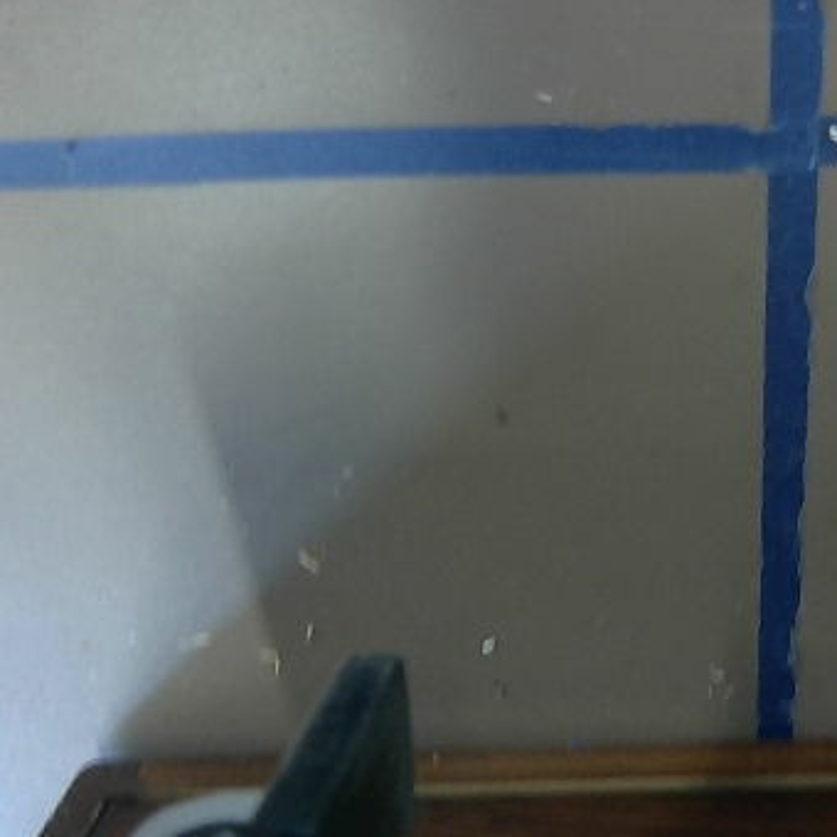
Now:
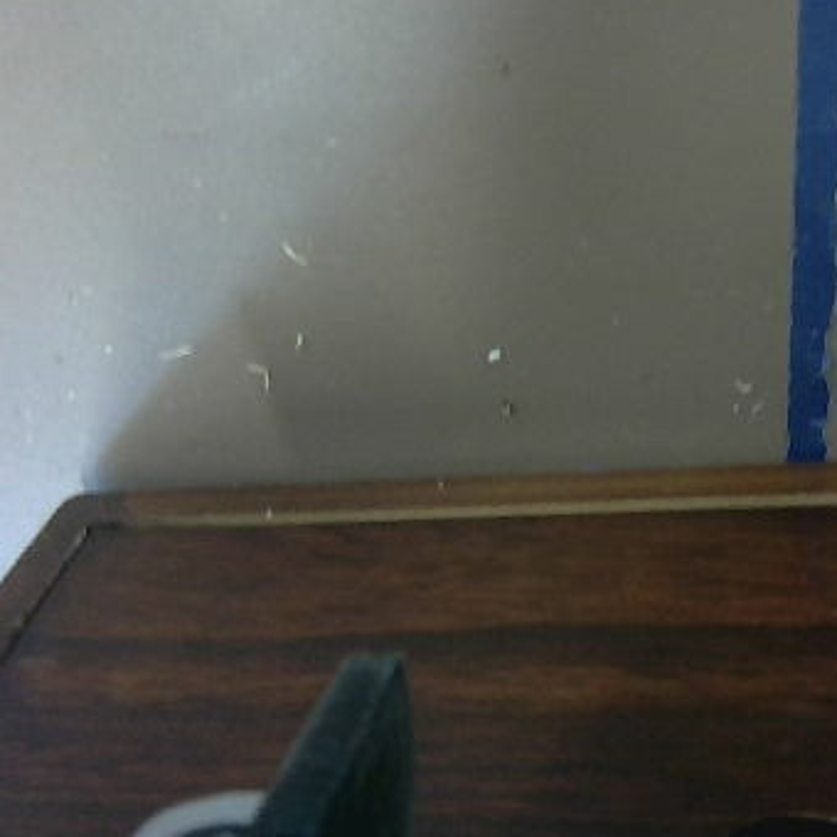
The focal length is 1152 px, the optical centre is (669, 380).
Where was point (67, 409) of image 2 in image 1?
[90, 688]
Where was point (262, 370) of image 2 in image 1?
[274, 657]
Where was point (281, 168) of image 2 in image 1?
[301, 493]
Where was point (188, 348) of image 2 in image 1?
[206, 638]
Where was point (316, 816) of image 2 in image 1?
on the gripper
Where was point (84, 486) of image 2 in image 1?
[100, 753]
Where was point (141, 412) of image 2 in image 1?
[159, 691]
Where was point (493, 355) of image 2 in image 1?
[487, 646]
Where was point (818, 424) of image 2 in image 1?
[786, 705]
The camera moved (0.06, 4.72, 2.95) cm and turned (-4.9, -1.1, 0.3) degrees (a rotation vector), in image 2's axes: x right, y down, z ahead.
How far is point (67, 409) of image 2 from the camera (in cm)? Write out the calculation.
Match in image 1: (90, 688)
Lens distortion: small
With the camera's turn undone = (90, 688) rotated by (4.9, 1.1, -0.3) degrees = (129, 585)
Disparity in y = 585 - 409 = 176 px
Pixels from centre = 585 - 380 = 205 px
Depth = (focal length · move down - pixels from centre · move ahead) / disparity = (1152 · 4.72 - 205 · 2.95) / 176 = (5437.44 - 604.75) / 176 = 4832.69 / 176 = 27.5 cm
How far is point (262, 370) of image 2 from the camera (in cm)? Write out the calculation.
Match in image 1: (274, 657)
Lens distortion: small
With the camera's turn undone = (274, 657) rotated by (4.9, 1.1, -0.3) degrees = (306, 555)
Disparity in y = 555 - 370 = 185 px
Pixels from centre = 555 - 380 = 175 px
Depth = (focal length · move down - pixels from centre · move ahead) / disparity = (1152 · 4.72 - 175 · 2.95) / 185 = (5437.44 - 516.25) / 185 = 4921.19 / 185 = 26.6 cm
